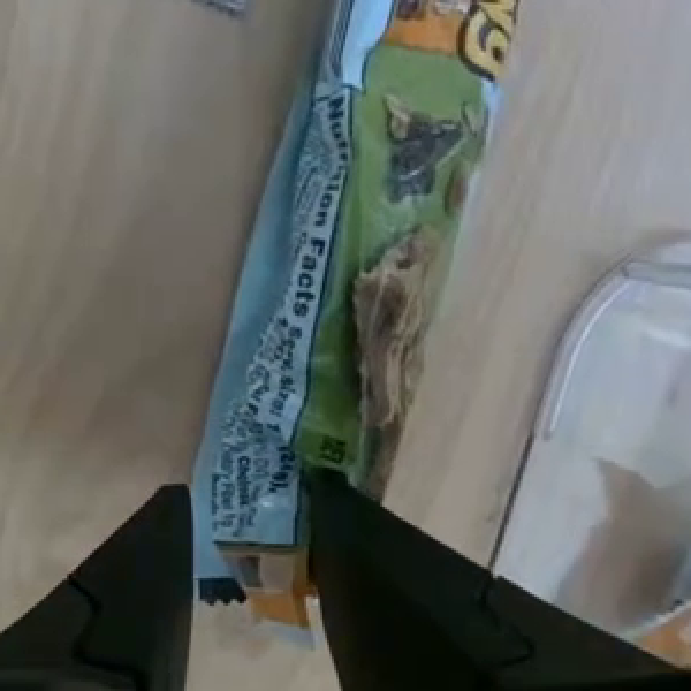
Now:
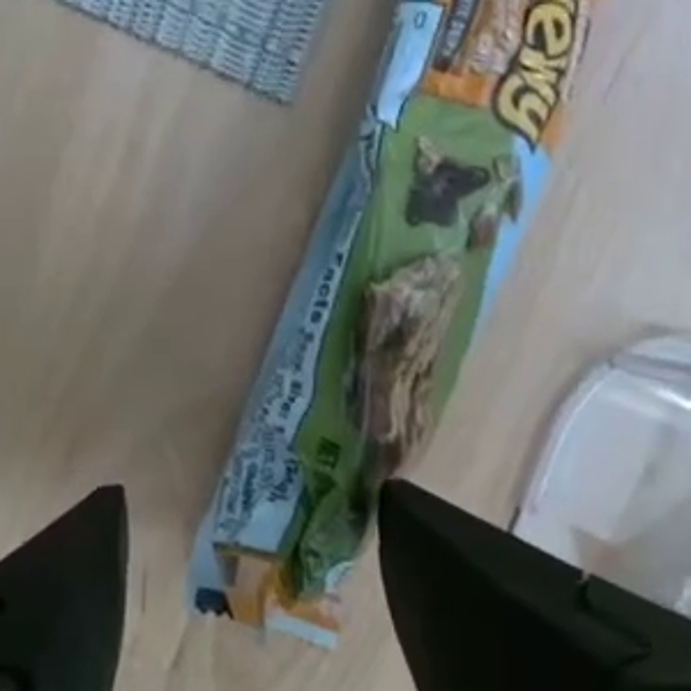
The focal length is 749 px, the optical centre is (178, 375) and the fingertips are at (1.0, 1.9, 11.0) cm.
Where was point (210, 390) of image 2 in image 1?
[176, 338]
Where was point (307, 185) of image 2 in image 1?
[266, 104]
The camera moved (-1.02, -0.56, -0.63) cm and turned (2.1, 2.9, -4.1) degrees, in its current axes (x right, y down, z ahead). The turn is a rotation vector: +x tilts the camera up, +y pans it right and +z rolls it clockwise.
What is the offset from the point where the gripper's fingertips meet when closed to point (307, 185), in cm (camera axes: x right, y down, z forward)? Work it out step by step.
Match in image 1: (266, 104)
Lens distortion: small
Corrected for the turn = (266, 104) rotated by (-2.1, -2.9, 4.1) degrees = (245, 141)
Parallax in x = 245 - 307 = -62 px
Pixels from centre = 245 - 178 = 67 px
Depth = (focal length × move right - pixels from centre × move ahead) / parallax = (749 × (-1.02) - 67 × (-0.63)) / (-62) = (-763.98 - (-42.21)) / (-62) = -721.77 / (-62) = 11.6 cm
Right of the camera = (x - centre x) × depth / focal length = (307 - 178) × 11.6 / 749 = 2.0 cm
Down from the camera = (y - centre y) × depth / focal length = (185 - 375) × 11.6 / 749 = -2.9 cm
Offset = (right, down, depth) - fingertips = (2.0, -2.9, 11.6) - (1.0, 1.9, 11.0) = (1.0, -4.8, 0.6) cm
Would closing now pinch that exact spot? no
